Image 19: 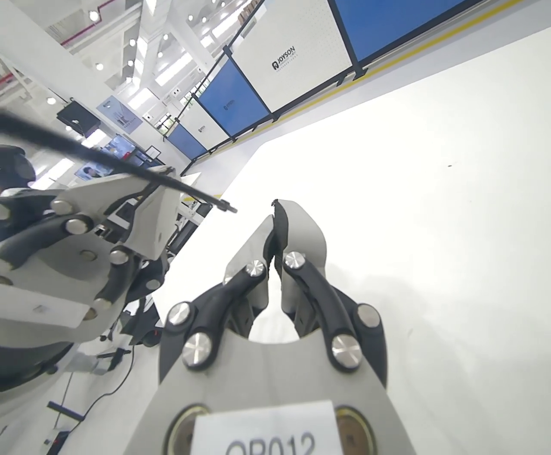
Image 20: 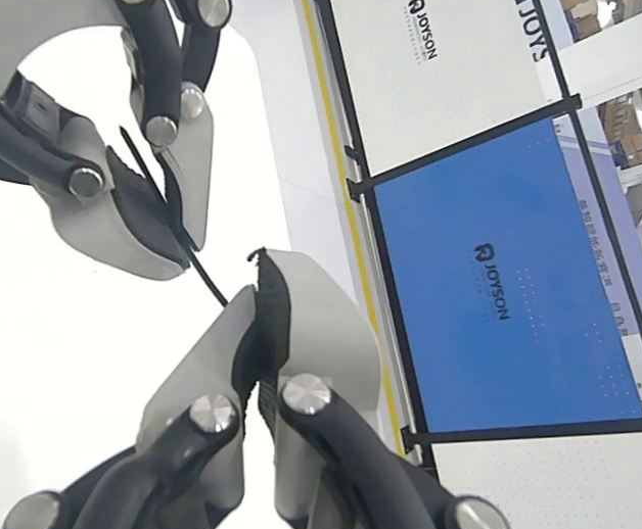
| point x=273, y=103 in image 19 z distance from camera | 2.80 m |
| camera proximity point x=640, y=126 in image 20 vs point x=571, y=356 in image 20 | Point x=571, y=356 in image 20 |
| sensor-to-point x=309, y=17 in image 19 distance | 1.88 m |
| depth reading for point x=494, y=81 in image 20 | 2.51 m |
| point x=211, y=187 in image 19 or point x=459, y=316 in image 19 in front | Point x=459, y=316 in image 19 |
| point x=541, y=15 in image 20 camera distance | 2.43 m |
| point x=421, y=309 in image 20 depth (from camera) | 2.56 m |
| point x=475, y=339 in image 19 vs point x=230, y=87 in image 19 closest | Point x=475, y=339 in image 19 |
